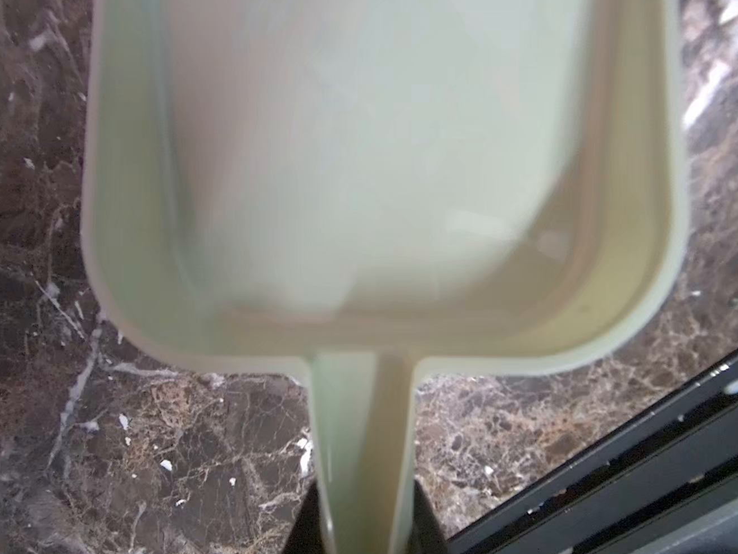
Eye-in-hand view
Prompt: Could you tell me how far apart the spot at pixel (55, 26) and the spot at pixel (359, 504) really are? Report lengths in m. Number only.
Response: 0.17

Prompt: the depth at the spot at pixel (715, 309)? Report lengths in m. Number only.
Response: 0.14

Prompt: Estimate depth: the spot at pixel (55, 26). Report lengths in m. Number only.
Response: 0.13

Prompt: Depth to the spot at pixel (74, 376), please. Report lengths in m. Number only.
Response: 0.19

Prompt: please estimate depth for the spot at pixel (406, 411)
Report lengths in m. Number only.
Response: 0.07

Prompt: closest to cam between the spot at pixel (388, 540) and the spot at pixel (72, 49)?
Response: spot at pixel (388, 540)

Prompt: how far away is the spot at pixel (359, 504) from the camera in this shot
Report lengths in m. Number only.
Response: 0.07

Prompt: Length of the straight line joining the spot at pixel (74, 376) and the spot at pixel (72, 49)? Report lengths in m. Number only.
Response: 0.14

